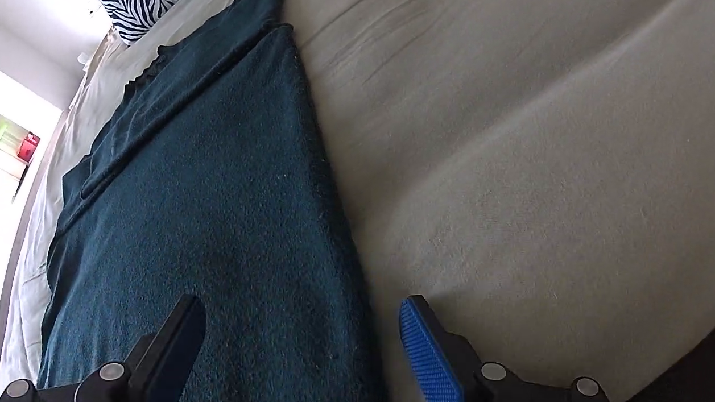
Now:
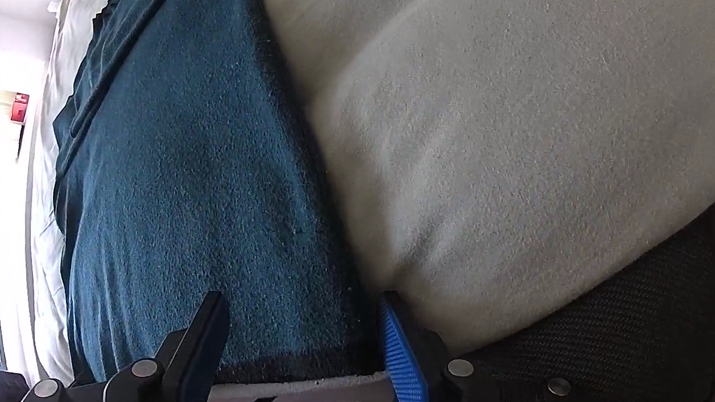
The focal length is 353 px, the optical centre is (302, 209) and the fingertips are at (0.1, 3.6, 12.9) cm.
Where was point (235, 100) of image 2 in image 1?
[277, 212]
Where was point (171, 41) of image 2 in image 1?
[209, 133]
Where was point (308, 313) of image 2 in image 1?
out of view
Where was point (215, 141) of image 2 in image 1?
[247, 249]
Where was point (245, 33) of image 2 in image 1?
[298, 147]
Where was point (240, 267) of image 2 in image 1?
[262, 380]
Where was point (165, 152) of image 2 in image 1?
[187, 245]
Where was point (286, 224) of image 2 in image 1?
[322, 347]
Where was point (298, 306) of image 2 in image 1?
out of view
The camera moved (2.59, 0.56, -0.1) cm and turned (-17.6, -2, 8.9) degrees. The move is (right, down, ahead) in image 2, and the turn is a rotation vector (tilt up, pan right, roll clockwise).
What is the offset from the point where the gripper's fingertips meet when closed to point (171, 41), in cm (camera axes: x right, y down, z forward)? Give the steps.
Same point in image 1: (209, 133)
Lens distortion: too large to triangulate
Depth ≈ 25.0 cm
Right of the camera ≈ -10.7 cm
Down from the camera ≈ -13.7 cm
Offset = (right, down, depth) - fingertips = (-10.7, -13.7, 25.0) - (0.1, 3.6, 12.9) = (-10.8, -17.3, 12.1) cm
If I closed now, would that point be between the fingertips? no
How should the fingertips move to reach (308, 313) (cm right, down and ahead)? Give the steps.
Same point in image 1: out of view, so can't triangulate
Depth ≈ 13.5 cm
Right of the camera = (x - centre x) × depth / focal length = (308 - 302) × 13.5 / 353 = 0.2 cm
Down from the camera = (y - centre y) × depth / focal length = (313 - 209) × 13.5 / 353 = 4.0 cm
Offset = (right, down, depth) - fingertips = (0.2, 4.0, 13.5) - (0.1, 3.6, 12.9) = (0.1, 0.4, 0.6) cm
If I closed now, would that point be between the fingertips? yes
